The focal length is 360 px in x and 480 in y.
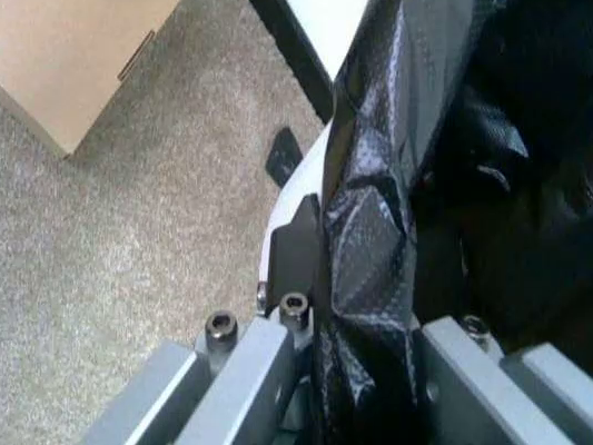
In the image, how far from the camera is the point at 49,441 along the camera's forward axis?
33.1 centimetres

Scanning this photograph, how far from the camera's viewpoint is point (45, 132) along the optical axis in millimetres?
283

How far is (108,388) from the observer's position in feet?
1.20

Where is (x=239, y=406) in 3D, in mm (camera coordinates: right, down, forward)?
(-11, 26, 67)

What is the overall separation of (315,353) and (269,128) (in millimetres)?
416

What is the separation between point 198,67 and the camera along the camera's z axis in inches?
16.53

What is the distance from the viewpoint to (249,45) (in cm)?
46.3

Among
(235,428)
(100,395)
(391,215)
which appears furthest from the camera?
(100,395)

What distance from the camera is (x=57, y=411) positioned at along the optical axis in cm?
33.5

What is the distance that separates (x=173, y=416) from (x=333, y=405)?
3.6 centimetres

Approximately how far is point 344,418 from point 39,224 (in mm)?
345

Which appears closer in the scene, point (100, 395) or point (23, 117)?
point (23, 117)

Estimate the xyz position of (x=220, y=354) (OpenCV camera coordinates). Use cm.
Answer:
(-1.9, 2.5, 9.1)

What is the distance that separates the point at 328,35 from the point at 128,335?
346 mm

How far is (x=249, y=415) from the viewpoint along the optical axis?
2.69 inches

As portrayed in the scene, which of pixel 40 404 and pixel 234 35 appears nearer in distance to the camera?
pixel 40 404

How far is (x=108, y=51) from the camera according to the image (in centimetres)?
30.5

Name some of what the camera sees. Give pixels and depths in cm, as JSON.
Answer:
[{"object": "cardboard box", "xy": [53, 39], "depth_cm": 28.0}, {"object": "bag", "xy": [365, 270], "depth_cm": 8.5}]
